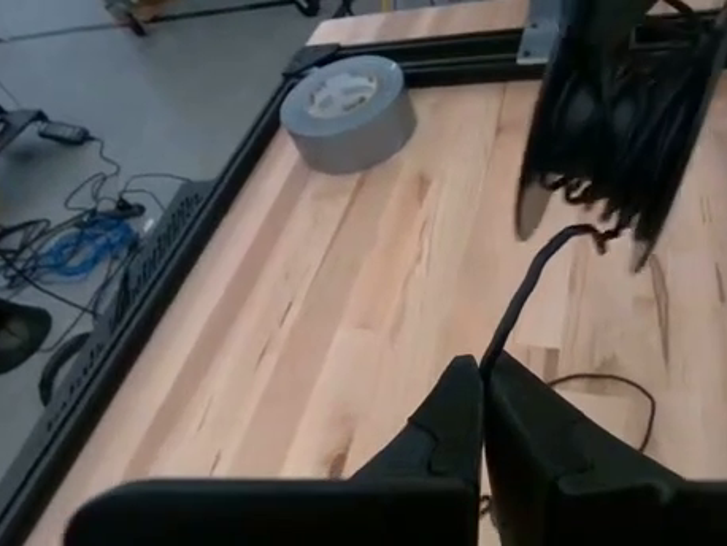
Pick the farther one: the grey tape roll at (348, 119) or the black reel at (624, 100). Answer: The grey tape roll.
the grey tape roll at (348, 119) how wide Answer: 0.122 m.
